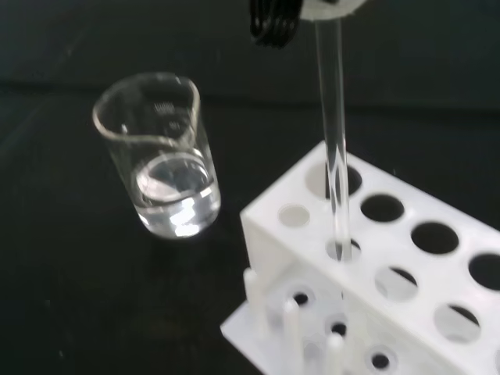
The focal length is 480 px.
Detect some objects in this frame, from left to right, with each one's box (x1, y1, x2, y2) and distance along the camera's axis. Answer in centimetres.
- glass beaker: [93, 73, 220, 238], 34.7 cm
- white test tube rack: [221, 143, 500, 375], 24.9 cm

